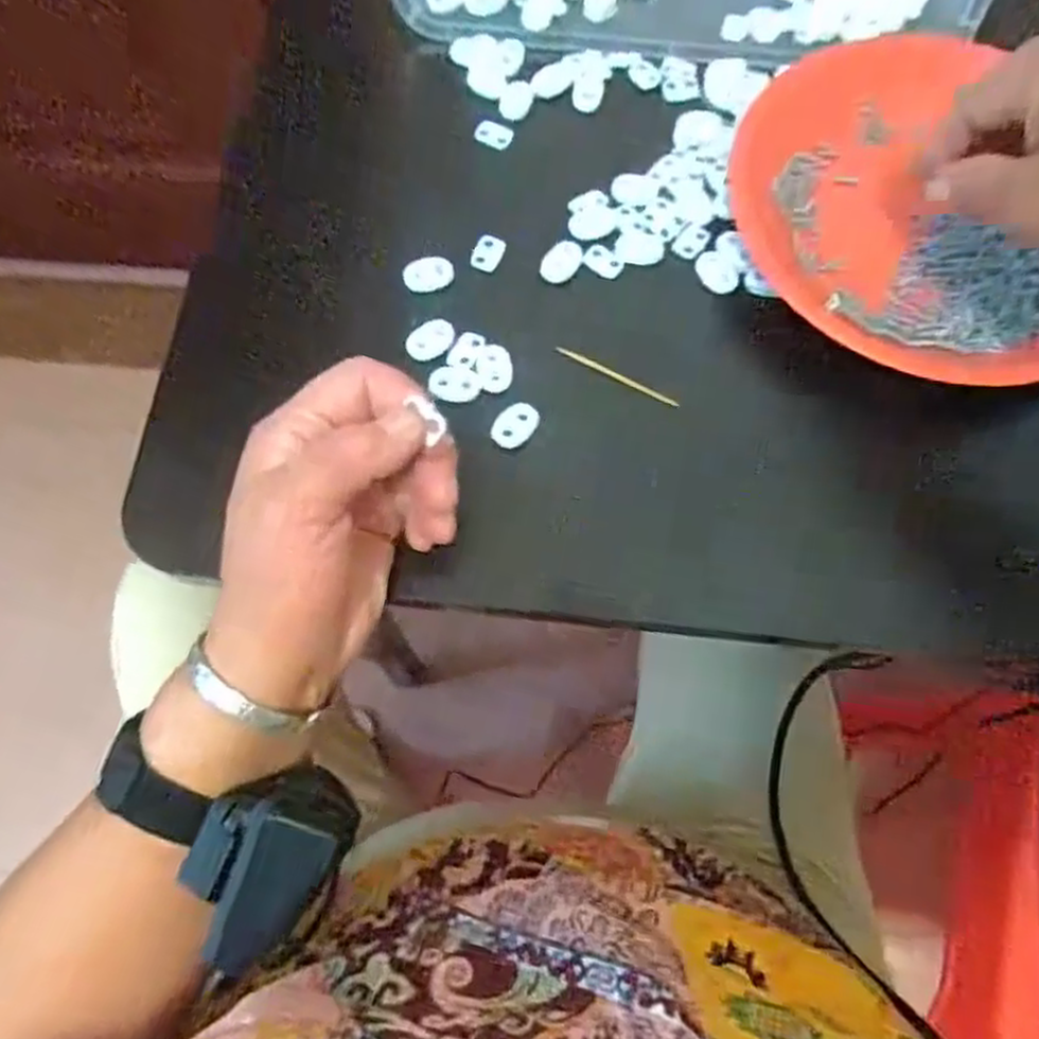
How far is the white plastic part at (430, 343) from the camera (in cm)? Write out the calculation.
Endpoints: (405, 340), (453, 340)
Actual size: about 2.2 cm
Apparent size = 453 - 405 = 48 px
Focal length: about 790 px
Distance from the camera = focal length * actual size / apparent size = 790 * 2.2 / 48 = 36.2 cm
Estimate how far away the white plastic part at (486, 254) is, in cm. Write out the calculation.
Endpoints: (495, 236), (480, 271)
Actual size: about 1.8 cm
Apparent size = sqrt((495 - 480)^2 + (271 - 236)^2) = 38 px
Distance from the camera = focal length * actual size / apparent size = 790 * 1.8 / 38 = 37.4 cm
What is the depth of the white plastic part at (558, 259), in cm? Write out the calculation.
Endpoints: (577, 244), (545, 281)
Actual size: about 2.4 cm
Apparent size = sqrt((577 - 545)^2 + (281 - 244)^2) = 49 px
Distance from the camera = focal length * actual size / apparent size = 790 * 2.4 / 49 = 38.7 cm
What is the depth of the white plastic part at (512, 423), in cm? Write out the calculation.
Endpoints: (531, 405), (498, 446)
Actual size: about 2.3 cm
Apparent size = sqrt((531 - 498)^2 + (446 - 405)^2) = 53 px
Distance from the camera = focal length * actual size / apparent size = 790 * 2.3 / 53 = 34.3 cm
